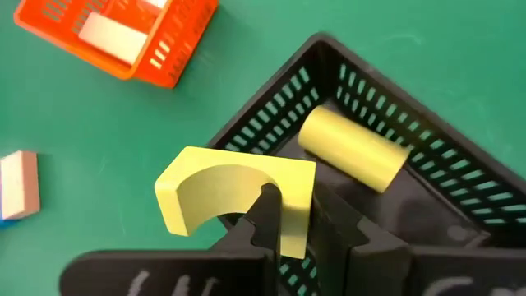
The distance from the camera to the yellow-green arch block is 12 cm.
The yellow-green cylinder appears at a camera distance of 15 cm.
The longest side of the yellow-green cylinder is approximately 6 cm.
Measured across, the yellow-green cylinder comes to 3 cm.
